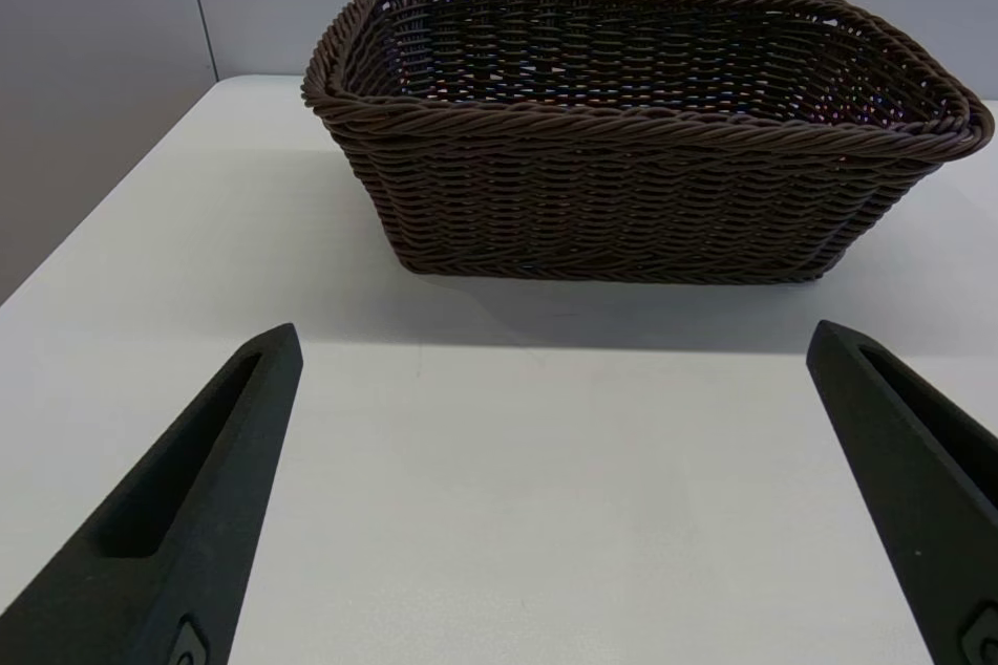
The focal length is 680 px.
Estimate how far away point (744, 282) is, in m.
0.36
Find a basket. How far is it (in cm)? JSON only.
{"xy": [639, 142], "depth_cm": 26.8}
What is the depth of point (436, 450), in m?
0.27
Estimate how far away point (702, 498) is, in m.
0.25
